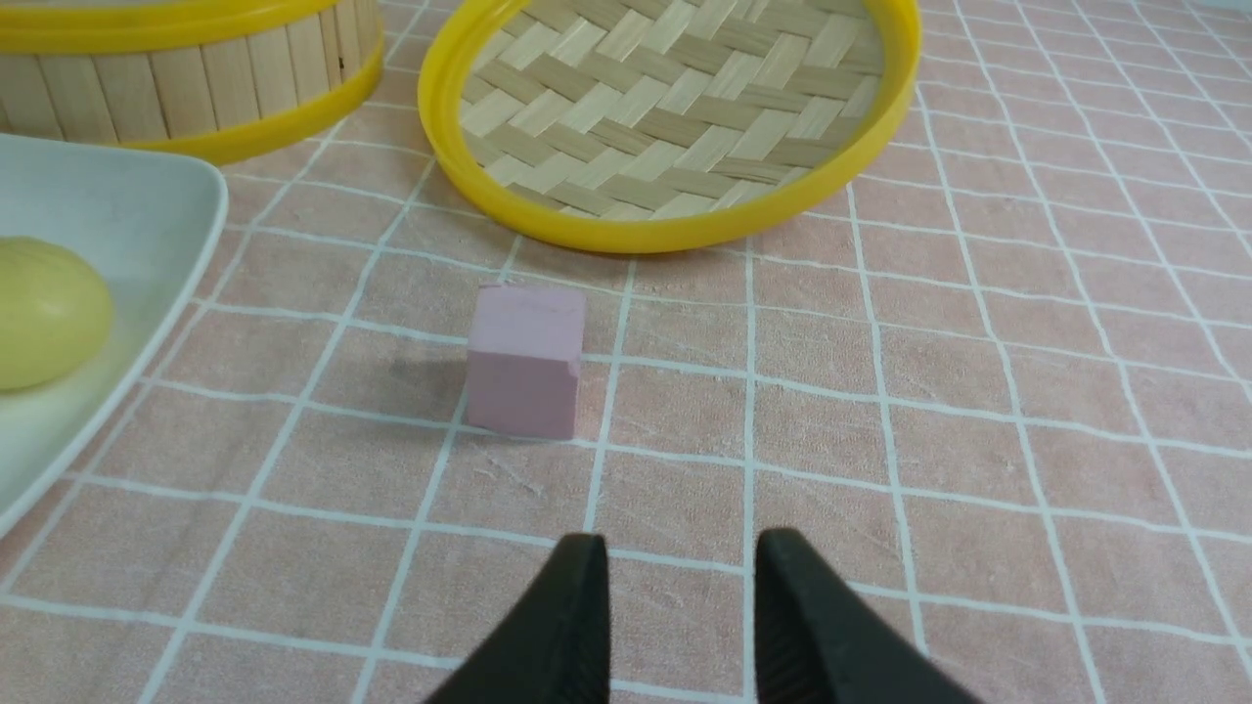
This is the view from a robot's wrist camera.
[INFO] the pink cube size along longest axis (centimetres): 4.8
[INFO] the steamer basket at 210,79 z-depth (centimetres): 35.9
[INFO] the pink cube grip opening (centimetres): 3.3
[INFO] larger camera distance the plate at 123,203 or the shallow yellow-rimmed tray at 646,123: shallow yellow-rimmed tray
